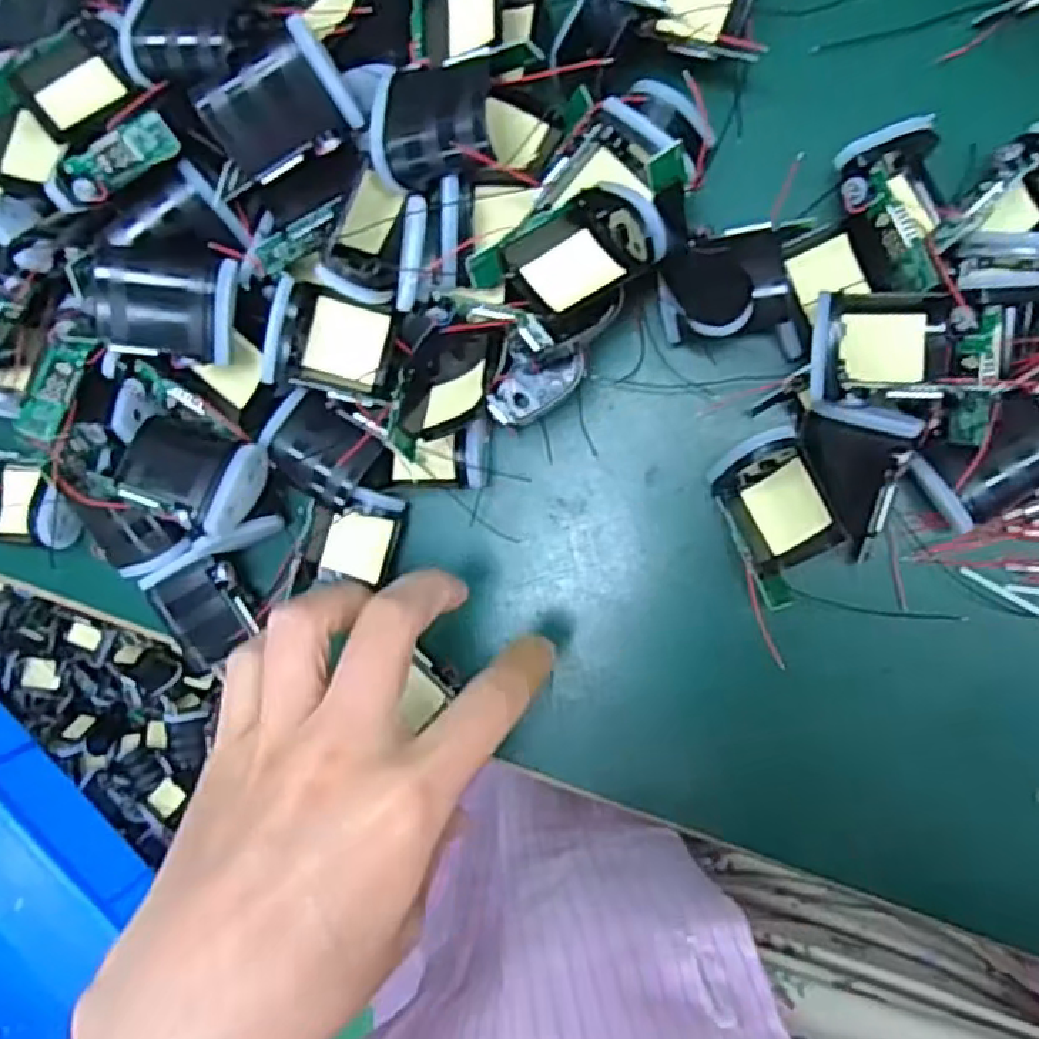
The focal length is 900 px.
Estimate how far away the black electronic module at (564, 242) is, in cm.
28.0
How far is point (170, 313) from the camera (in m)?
0.29
